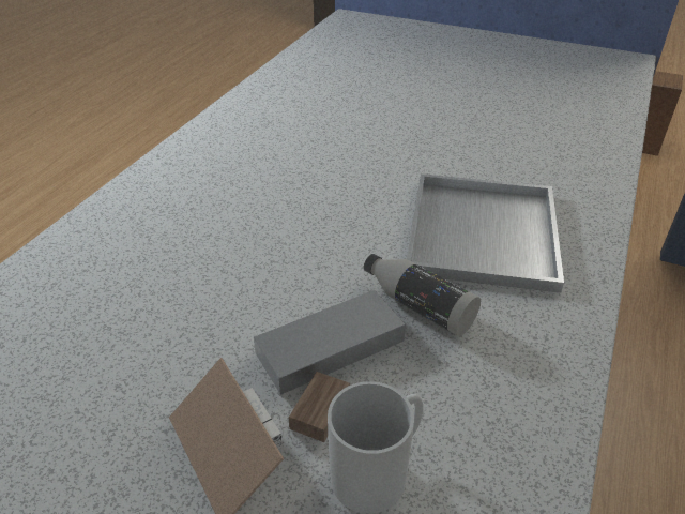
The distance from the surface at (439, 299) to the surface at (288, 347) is 0.215 metres.
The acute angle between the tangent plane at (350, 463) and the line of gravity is 0°.
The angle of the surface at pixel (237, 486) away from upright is 50°.
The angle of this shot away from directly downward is 50°.
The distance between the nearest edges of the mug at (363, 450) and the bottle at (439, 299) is 0.170 metres.
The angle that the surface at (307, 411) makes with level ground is 0°.
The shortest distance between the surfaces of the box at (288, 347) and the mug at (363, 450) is 0.111 metres.
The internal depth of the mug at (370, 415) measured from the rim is 0.114 metres.
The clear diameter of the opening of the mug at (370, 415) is 0.081 metres.
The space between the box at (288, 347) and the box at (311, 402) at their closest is 0.006 metres.
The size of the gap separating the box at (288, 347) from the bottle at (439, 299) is 0.016 metres.
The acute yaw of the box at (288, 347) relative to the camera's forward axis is 61°.
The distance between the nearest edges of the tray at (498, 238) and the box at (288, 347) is 0.087 metres.
